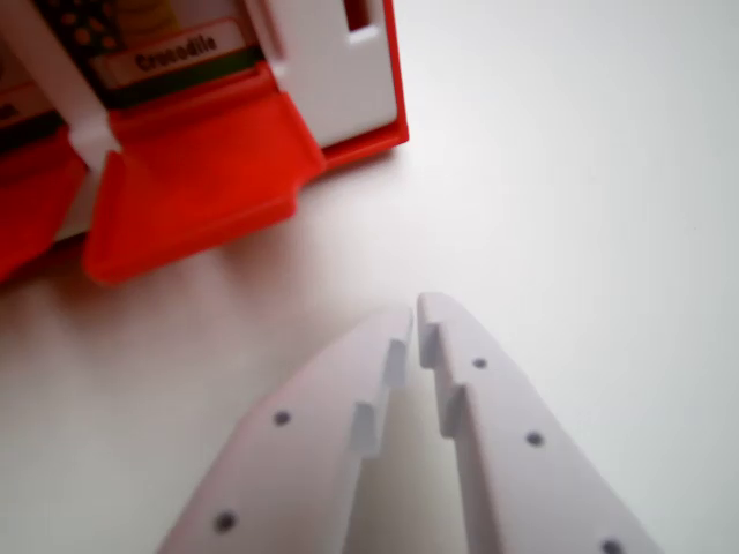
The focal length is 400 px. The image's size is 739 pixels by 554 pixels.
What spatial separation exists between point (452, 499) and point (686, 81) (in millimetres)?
108

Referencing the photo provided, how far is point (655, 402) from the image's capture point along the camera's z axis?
89 millimetres

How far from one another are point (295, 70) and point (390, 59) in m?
0.016

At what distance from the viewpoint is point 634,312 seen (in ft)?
0.293

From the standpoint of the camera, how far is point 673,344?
0.090 m

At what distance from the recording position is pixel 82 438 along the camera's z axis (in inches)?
3.10

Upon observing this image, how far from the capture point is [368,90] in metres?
0.070

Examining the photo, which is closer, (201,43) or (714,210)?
(201,43)

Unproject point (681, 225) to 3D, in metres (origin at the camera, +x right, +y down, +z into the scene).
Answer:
(0.070, -0.009, 0.091)

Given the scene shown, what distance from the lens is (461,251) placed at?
0.284ft

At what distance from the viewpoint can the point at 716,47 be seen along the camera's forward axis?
0.093 metres

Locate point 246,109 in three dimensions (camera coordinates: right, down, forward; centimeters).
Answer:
(-2.0, -2.5, 6.3)

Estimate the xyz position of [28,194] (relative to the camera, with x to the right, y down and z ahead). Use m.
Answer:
(-0.048, -0.010, 0.056)

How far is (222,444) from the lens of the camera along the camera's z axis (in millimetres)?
81

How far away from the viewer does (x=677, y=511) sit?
88 millimetres

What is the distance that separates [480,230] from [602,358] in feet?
0.128

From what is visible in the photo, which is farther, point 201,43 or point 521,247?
point 521,247

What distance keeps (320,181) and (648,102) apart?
77mm

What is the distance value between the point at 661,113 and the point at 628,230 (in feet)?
0.093

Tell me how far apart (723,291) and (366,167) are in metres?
0.086
